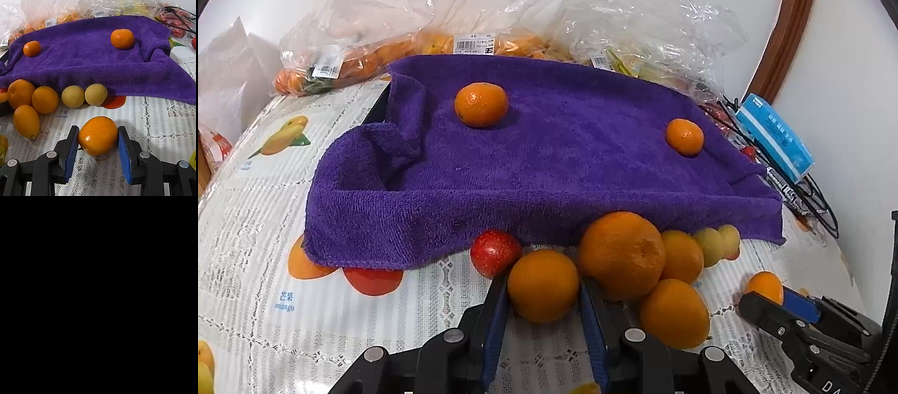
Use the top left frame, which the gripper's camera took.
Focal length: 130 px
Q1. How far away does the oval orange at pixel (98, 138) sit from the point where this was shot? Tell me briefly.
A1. Somewhere near 9.8 centimeters.

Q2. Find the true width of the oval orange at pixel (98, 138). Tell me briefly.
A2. Looks like 3.4 centimeters.

